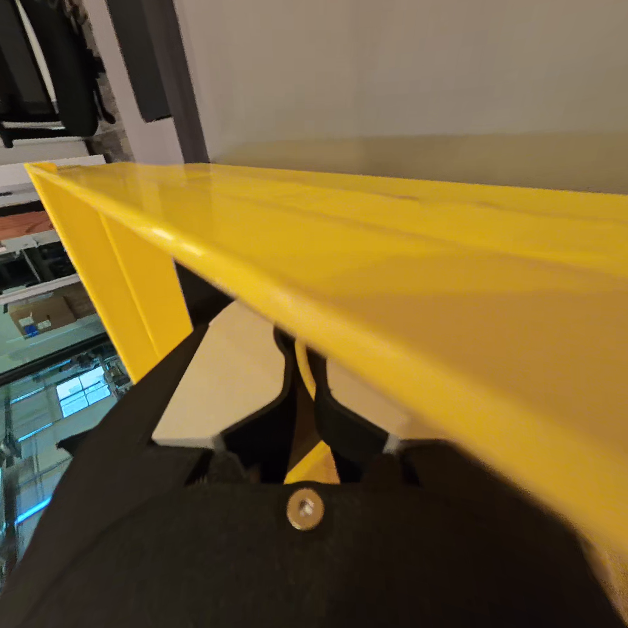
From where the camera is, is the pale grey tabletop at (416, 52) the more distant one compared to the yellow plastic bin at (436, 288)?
Yes.

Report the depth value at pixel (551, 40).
7.5cm.

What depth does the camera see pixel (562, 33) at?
7.3cm.

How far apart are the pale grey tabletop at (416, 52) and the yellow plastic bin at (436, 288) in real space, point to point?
10.2cm.

